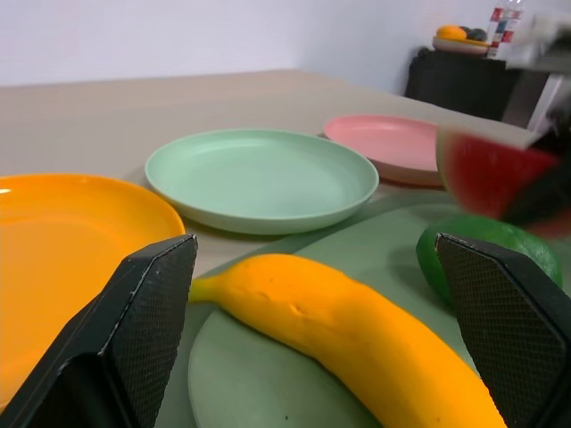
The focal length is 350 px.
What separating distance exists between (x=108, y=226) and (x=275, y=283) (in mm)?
148

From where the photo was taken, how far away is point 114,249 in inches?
8.94

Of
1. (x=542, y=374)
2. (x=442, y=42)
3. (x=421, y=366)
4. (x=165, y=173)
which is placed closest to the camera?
(x=542, y=374)

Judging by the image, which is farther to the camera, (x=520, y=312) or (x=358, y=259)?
(x=358, y=259)

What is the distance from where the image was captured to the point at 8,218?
9.73 inches

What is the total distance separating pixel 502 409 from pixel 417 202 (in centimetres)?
26.1

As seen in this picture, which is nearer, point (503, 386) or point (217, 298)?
point (503, 386)

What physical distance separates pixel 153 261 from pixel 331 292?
101 mm

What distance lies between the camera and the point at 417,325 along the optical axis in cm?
14.1

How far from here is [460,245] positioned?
8.9 cm

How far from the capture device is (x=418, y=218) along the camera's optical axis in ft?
0.956

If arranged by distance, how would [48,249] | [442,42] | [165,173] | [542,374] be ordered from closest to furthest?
[542,374]
[48,249]
[165,173]
[442,42]

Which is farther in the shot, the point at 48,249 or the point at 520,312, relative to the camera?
the point at 48,249

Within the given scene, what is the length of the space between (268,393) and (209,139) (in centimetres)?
29.9

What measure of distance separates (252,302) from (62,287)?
0.380 ft

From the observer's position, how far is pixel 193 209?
24.3 centimetres

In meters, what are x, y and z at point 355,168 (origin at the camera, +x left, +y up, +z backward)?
(-0.068, 0.045, -0.341)

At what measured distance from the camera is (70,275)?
20.5 centimetres

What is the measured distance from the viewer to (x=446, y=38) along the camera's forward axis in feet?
3.649

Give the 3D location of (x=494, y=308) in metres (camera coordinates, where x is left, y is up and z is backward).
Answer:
(-0.044, -0.020, -0.074)

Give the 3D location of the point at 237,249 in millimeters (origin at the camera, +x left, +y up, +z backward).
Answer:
(32, -23, -239)

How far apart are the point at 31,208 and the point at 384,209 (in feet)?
0.915

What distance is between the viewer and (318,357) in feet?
0.483
